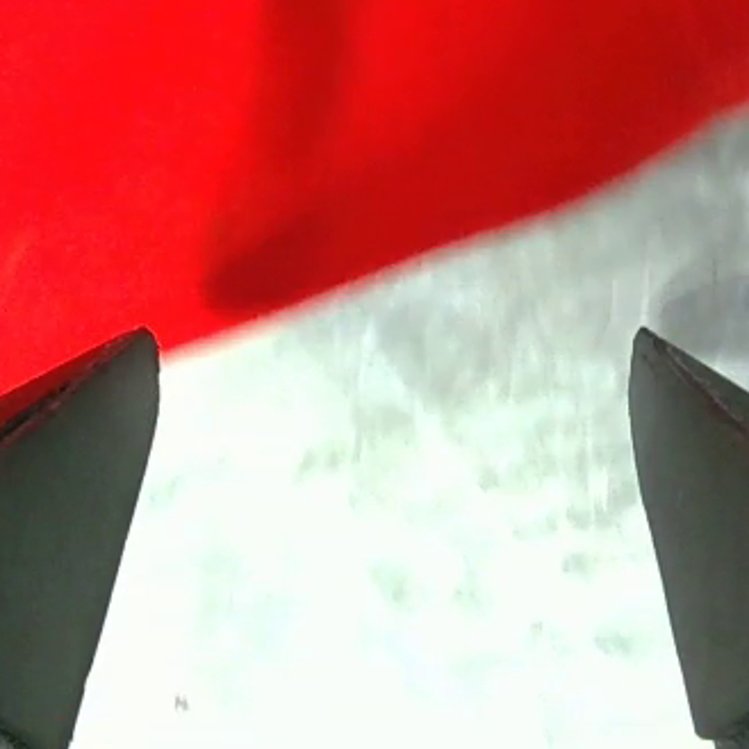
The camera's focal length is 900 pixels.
Q: How far away along the pointing direction is the red cloth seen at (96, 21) from the gripper fingertips?
Options: 4 centimetres | 2 centimetres
A: 4 centimetres
Q: Relative to my fingertips, how far to the side is the red cloth?
Options: 5 centimetres to the left | 5 centimetres to the right
A: 5 centimetres to the left
